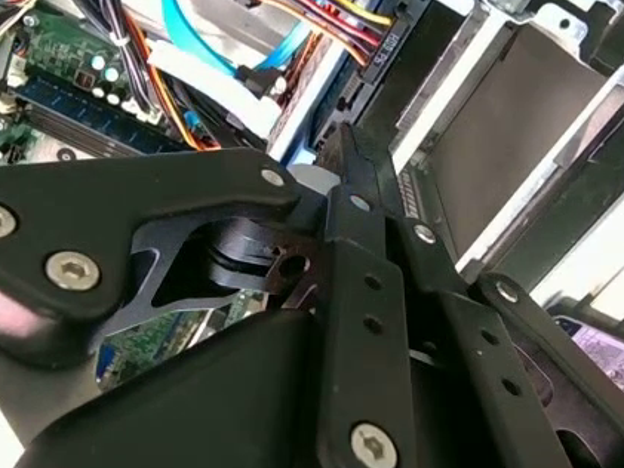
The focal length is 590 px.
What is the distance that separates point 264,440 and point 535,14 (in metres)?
0.16

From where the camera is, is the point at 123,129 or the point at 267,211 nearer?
the point at 267,211

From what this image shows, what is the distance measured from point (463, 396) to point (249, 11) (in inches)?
11.53

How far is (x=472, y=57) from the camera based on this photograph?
0.615 feet

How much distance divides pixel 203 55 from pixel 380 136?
0.251ft

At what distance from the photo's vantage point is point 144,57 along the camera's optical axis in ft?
0.91

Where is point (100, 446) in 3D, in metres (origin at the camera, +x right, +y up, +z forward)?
(-0.021, -0.021, 0.059)

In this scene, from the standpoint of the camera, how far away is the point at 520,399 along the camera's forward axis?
0.278 feet

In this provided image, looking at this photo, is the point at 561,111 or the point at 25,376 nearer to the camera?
the point at 25,376

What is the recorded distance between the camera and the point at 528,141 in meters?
0.25

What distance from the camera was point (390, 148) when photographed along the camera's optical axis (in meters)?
0.21

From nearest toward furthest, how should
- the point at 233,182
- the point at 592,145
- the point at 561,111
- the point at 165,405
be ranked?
the point at 165,405
the point at 233,182
the point at 592,145
the point at 561,111

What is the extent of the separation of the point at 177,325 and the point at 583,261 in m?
0.29

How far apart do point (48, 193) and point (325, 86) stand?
0.14 meters

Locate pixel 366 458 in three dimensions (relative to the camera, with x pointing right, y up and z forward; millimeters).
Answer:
(6, -24, 64)

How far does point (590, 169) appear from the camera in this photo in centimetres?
18.5

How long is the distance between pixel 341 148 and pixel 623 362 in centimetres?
39.9

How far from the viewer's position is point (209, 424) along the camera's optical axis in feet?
0.22

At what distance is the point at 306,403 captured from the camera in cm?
7.3

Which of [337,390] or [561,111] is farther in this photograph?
[561,111]

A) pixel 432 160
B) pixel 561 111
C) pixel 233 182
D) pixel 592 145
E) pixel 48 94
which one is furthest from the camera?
pixel 432 160

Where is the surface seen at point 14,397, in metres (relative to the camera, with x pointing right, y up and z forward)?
(-0.034, -0.018, 0.067)

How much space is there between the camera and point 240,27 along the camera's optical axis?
13.19 inches
